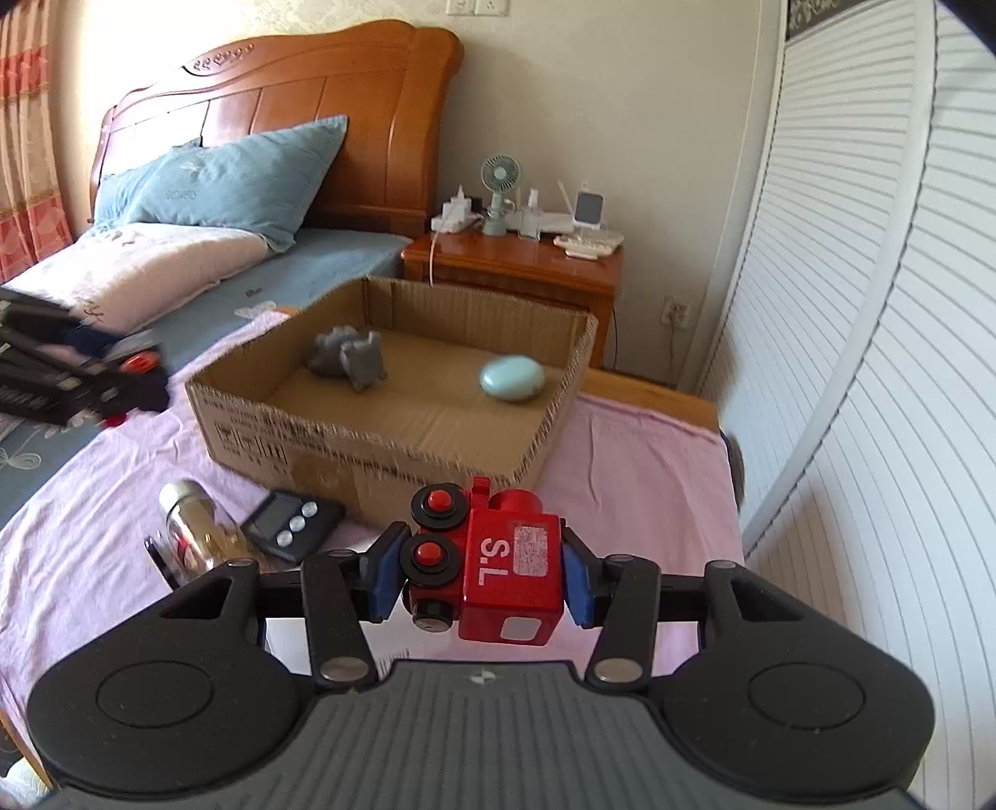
If the robot picked up the light teal ball, it would carry it to the grey toy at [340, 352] by moving it to the left in the frame.
Moving the pink cloth at [641, 482] over to the grey toy requires a horizontal shift in the frame to the left.
To reach the box at [281, 425], the pink cloth at [641, 482] would have to move horizontally in the image, toward the left.
versus the light teal ball, the box at [281, 425] in camera depth: closer
